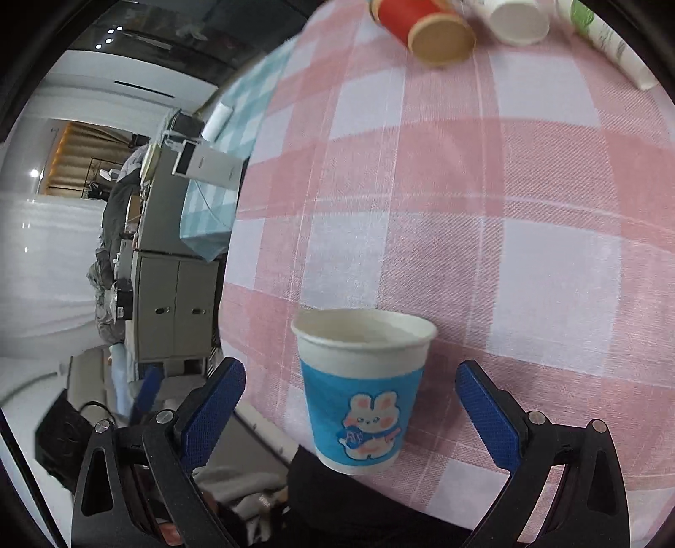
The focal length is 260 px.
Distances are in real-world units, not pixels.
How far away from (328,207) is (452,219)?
0.104 m

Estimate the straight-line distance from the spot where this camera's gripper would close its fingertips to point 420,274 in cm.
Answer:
6.7

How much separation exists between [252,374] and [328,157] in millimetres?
234

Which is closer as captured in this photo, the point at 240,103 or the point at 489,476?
the point at 489,476

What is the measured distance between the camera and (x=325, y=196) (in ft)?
0.679

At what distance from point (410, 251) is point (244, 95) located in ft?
2.676

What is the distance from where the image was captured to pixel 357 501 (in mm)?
166

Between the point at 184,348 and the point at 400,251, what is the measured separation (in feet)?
3.861

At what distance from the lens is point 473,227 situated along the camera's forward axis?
13.2 centimetres

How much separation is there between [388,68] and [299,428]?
1.131 ft

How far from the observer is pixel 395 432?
0.379 feet

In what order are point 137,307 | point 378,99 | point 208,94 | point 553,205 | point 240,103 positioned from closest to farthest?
point 553,205, point 378,99, point 240,103, point 137,307, point 208,94

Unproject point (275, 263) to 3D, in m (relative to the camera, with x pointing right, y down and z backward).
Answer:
(-0.069, -0.025, -0.242)

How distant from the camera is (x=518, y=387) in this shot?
110 mm

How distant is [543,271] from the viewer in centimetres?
10.7

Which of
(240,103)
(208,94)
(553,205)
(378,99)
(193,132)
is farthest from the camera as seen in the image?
(208,94)

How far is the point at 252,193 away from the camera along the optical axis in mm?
285

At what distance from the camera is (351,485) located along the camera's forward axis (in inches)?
6.79

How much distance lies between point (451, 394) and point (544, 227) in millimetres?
108

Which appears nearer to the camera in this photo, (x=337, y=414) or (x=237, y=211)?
(x=337, y=414)

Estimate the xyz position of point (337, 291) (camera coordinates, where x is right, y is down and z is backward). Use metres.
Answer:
(-0.007, 0.002, -0.191)

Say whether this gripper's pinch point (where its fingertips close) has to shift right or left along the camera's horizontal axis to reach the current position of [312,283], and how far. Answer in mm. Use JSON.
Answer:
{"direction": "left", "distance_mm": 29}

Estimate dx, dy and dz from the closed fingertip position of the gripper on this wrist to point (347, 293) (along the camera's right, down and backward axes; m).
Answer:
(-0.001, -0.033, -0.056)

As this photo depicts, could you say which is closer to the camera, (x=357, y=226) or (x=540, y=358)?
(x=540, y=358)

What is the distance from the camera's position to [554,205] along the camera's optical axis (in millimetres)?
102

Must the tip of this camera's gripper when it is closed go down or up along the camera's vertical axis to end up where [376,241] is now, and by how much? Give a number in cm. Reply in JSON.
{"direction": "up", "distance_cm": 6.9}

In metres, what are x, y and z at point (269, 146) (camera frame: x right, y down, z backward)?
(-0.096, -0.177, -0.275)
